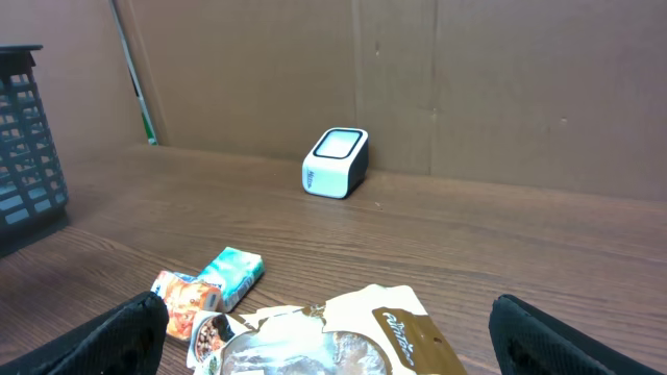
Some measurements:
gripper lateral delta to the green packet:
left 108 millimetres
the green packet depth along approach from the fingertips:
232 millimetres
